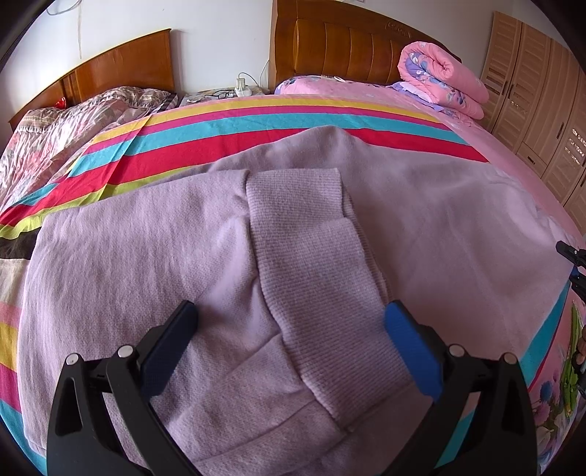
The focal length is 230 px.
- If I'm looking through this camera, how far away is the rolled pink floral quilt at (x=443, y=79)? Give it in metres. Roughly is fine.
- 0.85 m.
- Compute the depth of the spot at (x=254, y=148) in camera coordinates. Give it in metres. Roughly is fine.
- 0.20 m.
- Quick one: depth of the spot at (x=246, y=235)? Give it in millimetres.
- 119 mm.
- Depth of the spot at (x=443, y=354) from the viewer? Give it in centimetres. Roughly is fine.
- 6 cm.
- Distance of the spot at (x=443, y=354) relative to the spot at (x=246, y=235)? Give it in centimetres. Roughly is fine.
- 11 cm.
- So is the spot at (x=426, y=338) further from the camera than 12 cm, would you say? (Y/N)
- N.
